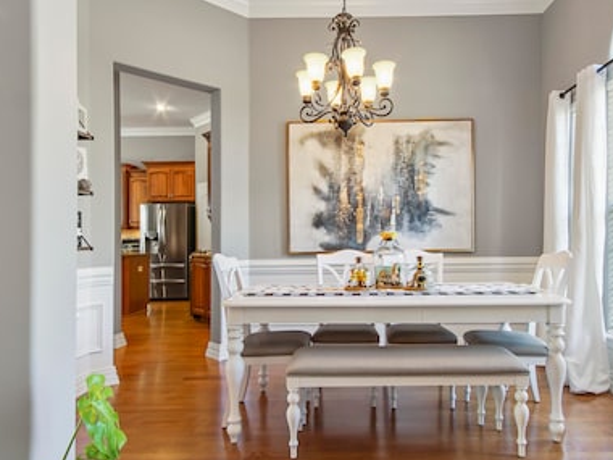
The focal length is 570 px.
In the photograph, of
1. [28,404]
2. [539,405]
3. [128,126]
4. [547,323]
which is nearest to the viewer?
[28,404]

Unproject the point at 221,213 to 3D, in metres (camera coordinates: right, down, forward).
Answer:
(-0.75, -0.14, 4.97)

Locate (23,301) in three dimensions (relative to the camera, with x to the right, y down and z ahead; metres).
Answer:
(-0.74, 0.19, 1.47)

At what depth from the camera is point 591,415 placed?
3.40 metres

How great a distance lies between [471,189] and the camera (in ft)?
16.8

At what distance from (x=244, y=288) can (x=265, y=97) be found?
2291mm

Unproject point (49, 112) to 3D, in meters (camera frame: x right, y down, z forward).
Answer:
(-0.69, -0.32, 1.51)

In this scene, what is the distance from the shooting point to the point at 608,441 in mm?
2963

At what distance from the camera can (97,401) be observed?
123 centimetres

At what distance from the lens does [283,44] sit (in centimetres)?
517

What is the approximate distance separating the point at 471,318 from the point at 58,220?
2.08 metres

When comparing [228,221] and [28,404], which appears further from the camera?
[228,221]

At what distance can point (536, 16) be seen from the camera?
512 cm

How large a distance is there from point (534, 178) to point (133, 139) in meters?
6.94

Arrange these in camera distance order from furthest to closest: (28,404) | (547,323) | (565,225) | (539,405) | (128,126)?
(128,126) → (565,225) → (539,405) → (547,323) → (28,404)

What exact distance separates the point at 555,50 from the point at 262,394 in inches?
145

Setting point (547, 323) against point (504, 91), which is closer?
point (547, 323)

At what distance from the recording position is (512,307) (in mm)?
2890

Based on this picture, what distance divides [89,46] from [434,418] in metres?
3.46

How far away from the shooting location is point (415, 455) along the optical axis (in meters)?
2.77

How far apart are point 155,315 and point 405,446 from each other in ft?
18.7

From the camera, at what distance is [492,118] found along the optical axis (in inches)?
202

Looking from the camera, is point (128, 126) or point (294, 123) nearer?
point (294, 123)
